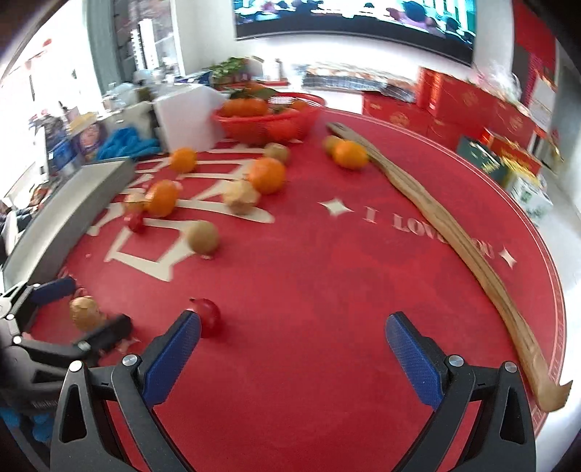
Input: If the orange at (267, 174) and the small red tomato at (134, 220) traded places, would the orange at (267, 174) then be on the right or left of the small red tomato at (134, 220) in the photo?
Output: left
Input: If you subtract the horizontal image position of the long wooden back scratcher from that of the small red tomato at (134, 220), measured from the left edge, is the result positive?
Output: no
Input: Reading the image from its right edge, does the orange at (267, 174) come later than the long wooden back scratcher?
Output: yes
